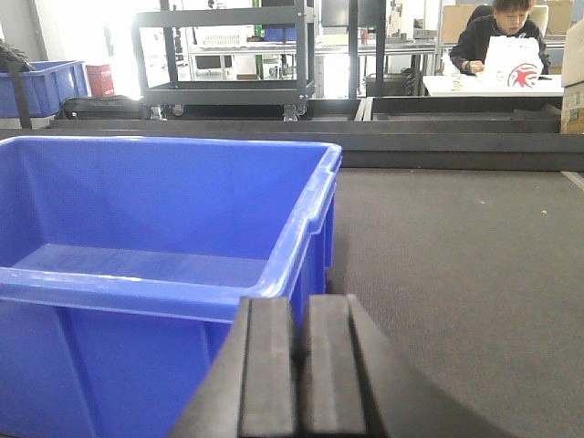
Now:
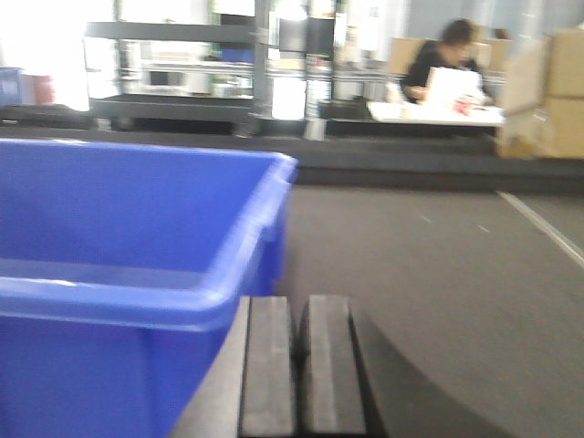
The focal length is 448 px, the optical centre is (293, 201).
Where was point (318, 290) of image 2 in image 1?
[369, 277]
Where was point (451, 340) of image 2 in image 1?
[508, 330]
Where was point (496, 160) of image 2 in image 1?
[558, 136]
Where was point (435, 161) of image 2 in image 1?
[492, 139]
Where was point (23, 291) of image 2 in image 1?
[100, 292]
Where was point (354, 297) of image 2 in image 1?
[406, 284]
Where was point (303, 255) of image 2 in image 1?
[354, 242]
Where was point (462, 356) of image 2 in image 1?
[519, 346]
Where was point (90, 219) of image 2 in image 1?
[151, 211]
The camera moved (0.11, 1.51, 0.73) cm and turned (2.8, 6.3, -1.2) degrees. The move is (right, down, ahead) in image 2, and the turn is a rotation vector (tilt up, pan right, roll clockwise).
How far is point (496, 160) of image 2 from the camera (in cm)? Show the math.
In image 1: (558, 136)
Lens distortion: small
Corrected for the turn = (558, 136) rotated by (-2.8, -6.3, 1.2) degrees = (495, 166)
Shift in y = 166 - 160 = 6 px, too small to triangulate
Depth by eye ≈ 96.4 cm
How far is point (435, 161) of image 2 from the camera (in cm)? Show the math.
In image 1: (492, 139)
Lens distortion: small
Corrected for the turn = (492, 139) rotated by (-2.8, -6.3, 1.2) degrees = (436, 167)
Shift in y = 167 - 161 = 6 px, too small to triangulate
Depth by eye ≈ 96.8 cm
